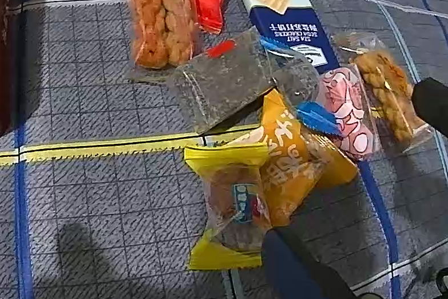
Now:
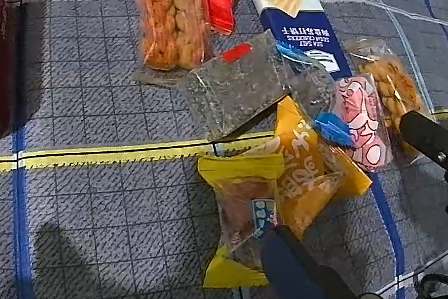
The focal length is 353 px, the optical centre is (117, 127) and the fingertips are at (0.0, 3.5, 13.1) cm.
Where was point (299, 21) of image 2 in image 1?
[287, 17]
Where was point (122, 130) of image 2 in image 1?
[115, 125]
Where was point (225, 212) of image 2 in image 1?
[210, 198]
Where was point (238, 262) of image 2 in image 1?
[224, 245]
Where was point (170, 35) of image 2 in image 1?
[160, 36]
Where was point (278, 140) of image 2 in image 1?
[262, 130]
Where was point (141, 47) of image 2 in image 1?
[133, 48]
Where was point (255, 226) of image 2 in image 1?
[236, 209]
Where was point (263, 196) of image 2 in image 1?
[244, 181]
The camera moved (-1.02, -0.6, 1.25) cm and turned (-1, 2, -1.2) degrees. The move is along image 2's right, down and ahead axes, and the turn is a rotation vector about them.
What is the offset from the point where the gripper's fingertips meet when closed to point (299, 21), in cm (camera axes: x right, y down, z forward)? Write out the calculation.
Match in image 1: (287, 17)
Lens distortion: too large to triangulate
Depth ≈ 20.4 cm
Right of the camera ≈ 12.1 cm
Down from the camera ≈ -7.0 cm
From the fingertips = (right, down, depth) − fingertips = (12.1, -7.0, 20.4) − (0.0, 3.5, 13.1) = (12.1, -10.5, 7.3) cm
Between the fingers? no
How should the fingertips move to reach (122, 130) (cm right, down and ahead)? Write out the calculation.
Match in image 1: (115, 125)
Lens distortion: small
Without the rotation = (115, 125) rotated by (1, -2, 1.2) degrees = (103, 119)
Parallax in x = 103 − 122 = -19 px
Pixels from centre = 103 − 117 = -14 px
Depth = (focal length × move right − pixels from centre × move ahead) ÷ parallax = (353 × (-1.02) − (-14) × 1.25) ÷ (-19) = (-360.06 − (-17.5)) ÷ (-19) = -342.56 ÷ (-19) = 18.0 cm
Right of the camera = (x − centre x) × depth ÷ focal length = (122 − 117) × 18.0 ÷ 353 = 0.3 cm
Down from the camera = (y − centre y) × depth ÷ focal length = (130 − 127) × 18.0 ÷ 353 = 0.2 cm
From the fingertips = (right, down, depth) − fingertips = (0.3, 0.2, 18.0) − (0.0, 3.5, 13.1) = (0.3, -3.3, 4.9) cm
Between the fingers? no
